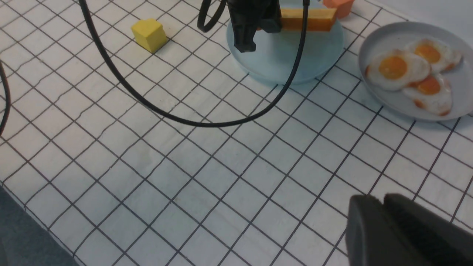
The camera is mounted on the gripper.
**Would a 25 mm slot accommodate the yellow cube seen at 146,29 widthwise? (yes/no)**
No.

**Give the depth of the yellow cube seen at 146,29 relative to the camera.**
Looks like 52 cm.

